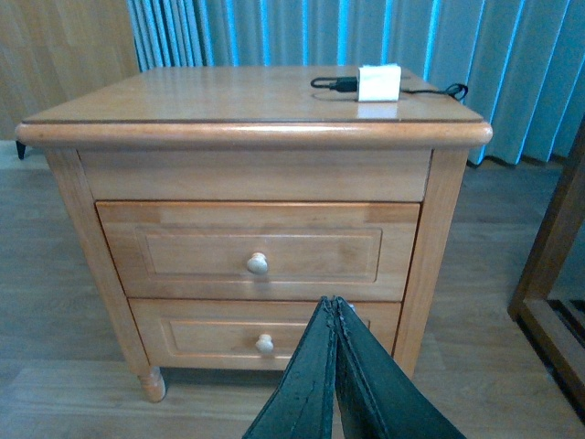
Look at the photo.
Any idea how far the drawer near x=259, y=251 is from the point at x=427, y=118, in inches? They're about 9in apart.
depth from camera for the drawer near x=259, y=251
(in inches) Depth: 17in.
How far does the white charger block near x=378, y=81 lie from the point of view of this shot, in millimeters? 414mm.
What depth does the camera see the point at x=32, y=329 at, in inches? The camera is 31in from the point at x=32, y=329.
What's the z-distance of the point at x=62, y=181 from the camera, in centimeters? It's roughly 40cm from the lens.
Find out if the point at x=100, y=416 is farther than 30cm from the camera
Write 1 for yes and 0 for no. 1
